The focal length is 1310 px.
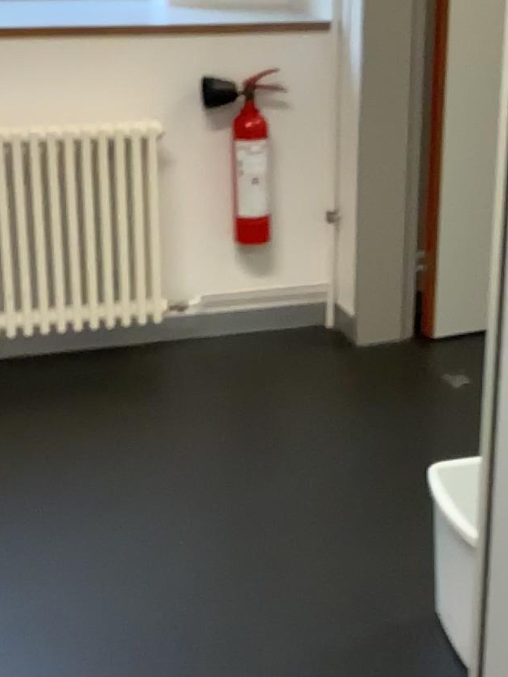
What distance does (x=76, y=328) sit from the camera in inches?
152

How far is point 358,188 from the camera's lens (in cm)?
397

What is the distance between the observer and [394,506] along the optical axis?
10.1ft

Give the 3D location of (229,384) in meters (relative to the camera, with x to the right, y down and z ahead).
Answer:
(-0.07, 0.13, 3.75)

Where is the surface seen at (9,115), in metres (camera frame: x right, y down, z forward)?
(-0.68, -0.62, 3.70)

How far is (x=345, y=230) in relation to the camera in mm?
4065

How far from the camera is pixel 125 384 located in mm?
3744

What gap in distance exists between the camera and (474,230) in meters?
4.09

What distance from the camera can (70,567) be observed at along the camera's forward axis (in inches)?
111

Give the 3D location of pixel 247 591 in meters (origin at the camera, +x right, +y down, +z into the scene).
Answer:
(-0.01, 0.52, 2.73)

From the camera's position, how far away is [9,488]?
317 centimetres

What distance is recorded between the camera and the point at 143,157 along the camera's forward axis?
147 inches
